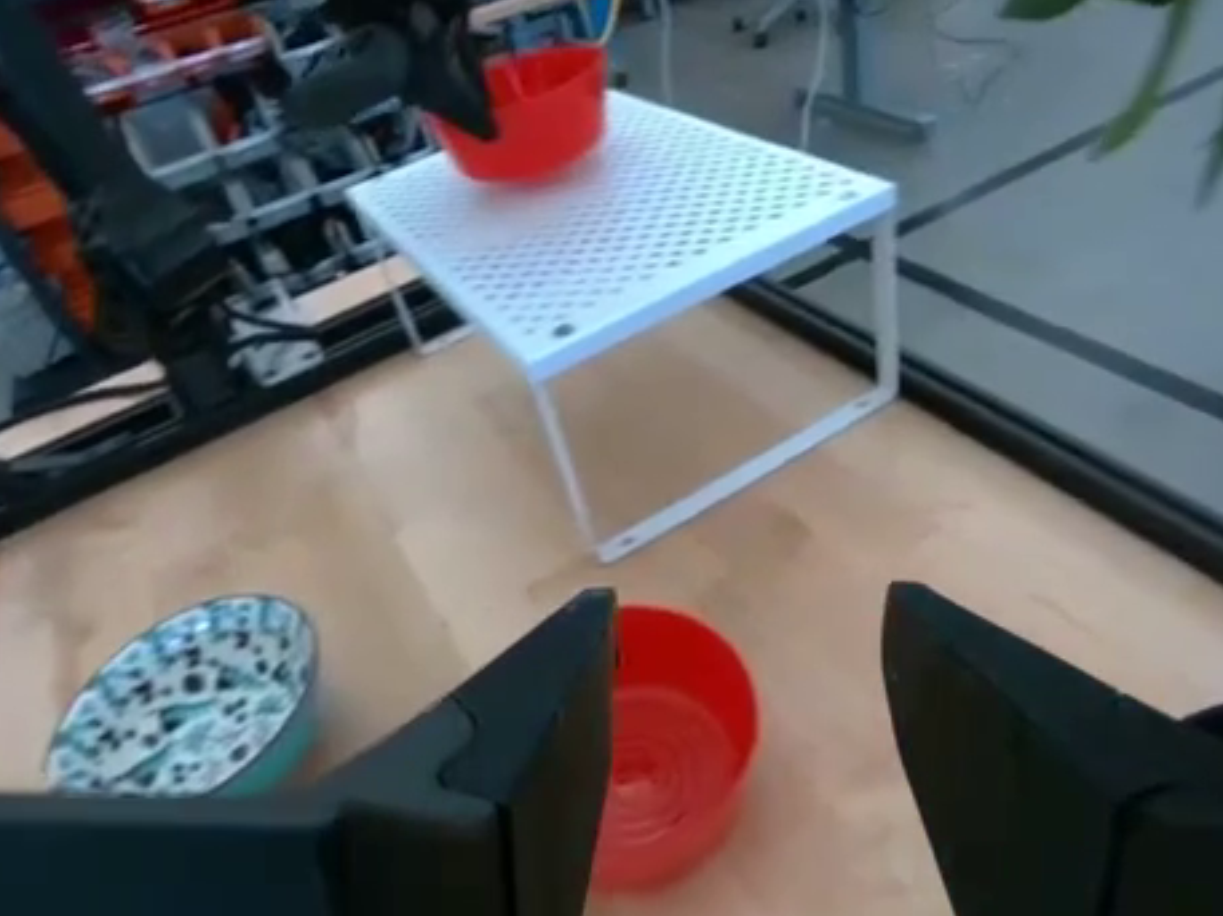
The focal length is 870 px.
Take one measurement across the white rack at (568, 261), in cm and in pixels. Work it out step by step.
Physical span ~ 23.7 cm
Edge pixels: (597, 151), (781, 465)
Span in the image = sqrt((781 - 597)**2 + (465 - 151)**2) = 364 px
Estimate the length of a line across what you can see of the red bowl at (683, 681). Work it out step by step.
Physical span ~ 10.1 cm
Edge pixels: (666, 878), (693, 620)
Span in the image = sqrt((693 - 666)**2 + (878 - 620)**2) = 259 px
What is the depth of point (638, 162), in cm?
54.3
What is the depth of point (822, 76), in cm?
329.9
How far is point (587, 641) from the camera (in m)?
0.087
